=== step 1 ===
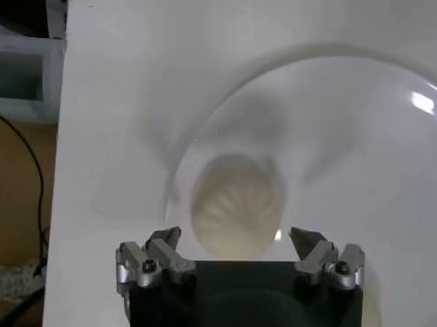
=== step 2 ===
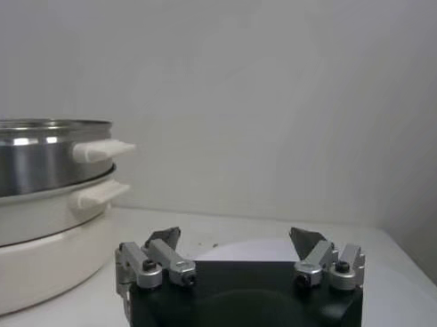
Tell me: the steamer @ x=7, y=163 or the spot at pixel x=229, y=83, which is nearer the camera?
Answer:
the steamer @ x=7, y=163
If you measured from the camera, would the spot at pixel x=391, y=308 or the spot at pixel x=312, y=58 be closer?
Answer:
the spot at pixel x=391, y=308
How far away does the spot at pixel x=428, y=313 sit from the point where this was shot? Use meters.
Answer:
~0.334 metres
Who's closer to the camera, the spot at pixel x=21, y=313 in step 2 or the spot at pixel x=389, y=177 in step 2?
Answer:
the spot at pixel x=21, y=313 in step 2
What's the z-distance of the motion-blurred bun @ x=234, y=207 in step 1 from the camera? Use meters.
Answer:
~0.280 metres
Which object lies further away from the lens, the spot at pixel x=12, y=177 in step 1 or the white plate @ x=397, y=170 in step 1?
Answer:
the spot at pixel x=12, y=177 in step 1
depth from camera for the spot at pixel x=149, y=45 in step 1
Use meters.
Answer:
~0.284 metres
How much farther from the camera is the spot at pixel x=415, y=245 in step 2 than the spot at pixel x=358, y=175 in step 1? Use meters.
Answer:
0.321 metres
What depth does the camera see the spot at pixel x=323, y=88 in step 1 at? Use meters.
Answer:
~0.269 metres
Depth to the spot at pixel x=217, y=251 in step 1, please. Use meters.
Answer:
~0.280 metres
